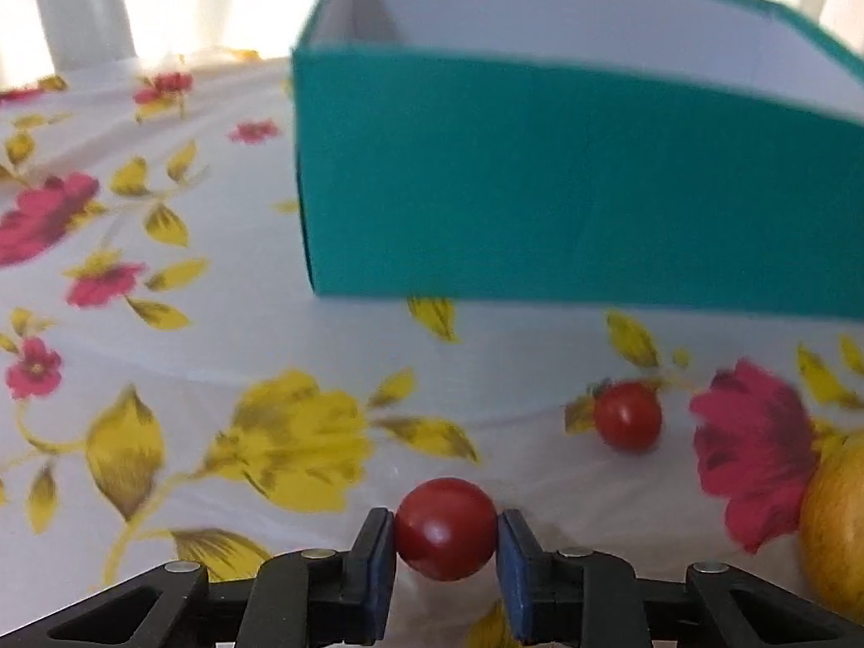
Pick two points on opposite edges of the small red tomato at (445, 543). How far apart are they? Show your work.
Physical span ≈ 2.4 cm
Edges: (445, 478), (445, 581)
Span in pixels = 581 - 478 = 103 px
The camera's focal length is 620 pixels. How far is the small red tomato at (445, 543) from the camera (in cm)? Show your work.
Depth = focal length * physical span / span in pixels = 620 * 2.4 / 103 = 14.4 cm
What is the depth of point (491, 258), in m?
0.240
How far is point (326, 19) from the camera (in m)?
0.229
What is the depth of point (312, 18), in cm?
20.0
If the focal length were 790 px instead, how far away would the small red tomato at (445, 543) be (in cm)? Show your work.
Depth = focal length * physical span / span in pixels = 790 * 2.4 / 103 = 18.4 cm
